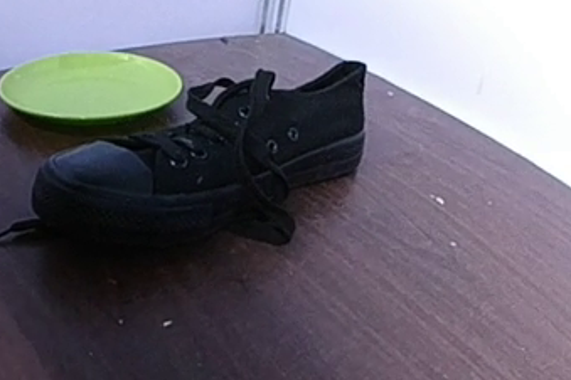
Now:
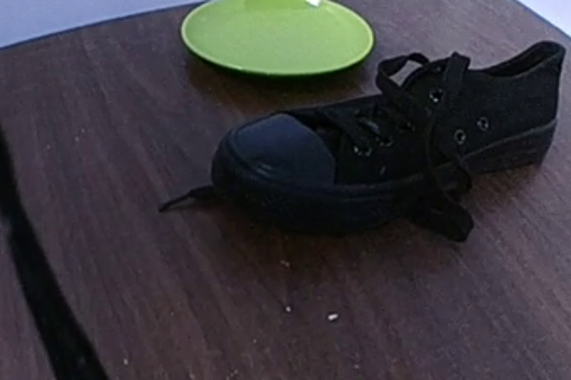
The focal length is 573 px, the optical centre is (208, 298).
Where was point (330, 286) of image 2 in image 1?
[161, 297]
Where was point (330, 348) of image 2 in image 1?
[169, 352]
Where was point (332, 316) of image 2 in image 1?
[167, 323]
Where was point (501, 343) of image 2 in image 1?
[342, 327]
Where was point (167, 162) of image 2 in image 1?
out of view
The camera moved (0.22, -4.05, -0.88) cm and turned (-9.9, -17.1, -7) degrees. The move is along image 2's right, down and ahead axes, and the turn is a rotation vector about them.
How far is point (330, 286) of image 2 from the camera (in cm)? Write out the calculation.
Match in image 1: (161, 297)
Lens distortion: small
With the camera's turn undone = (161, 297) rotated by (9.9, 17.1, 7) degrees = (342, 200)
Parallax in y = 200 - 286 = -86 px
Pixels from centre = 200 - 298 = -98 px
Depth = (focal length * move down - pixels from centre * move ahead) / parallax = (573 * (-4.05) - (-98) * (-0.88)) / (-86) = (-2320.65 - 86.24) / (-86) = -2406.89 / (-86) = 28.0 cm
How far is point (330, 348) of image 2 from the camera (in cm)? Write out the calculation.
Match in image 1: (169, 352)
Lens distortion: small
With the camera's turn undone = (169, 352) rotated by (9.9, 17.1, 7) degrees = (342, 258)
Parallax in y = 258 - 348 = -90 px
Pixels from centre = 258 - 298 = -40 px
Depth = (focal length * move down - pixels from centre * move ahead) / parallax = (573 * (-4.05) - (-40) * (-0.88)) / (-90) = (-2320.65 - 35.2) / (-90) = -2355.85 / (-90) = 26.2 cm
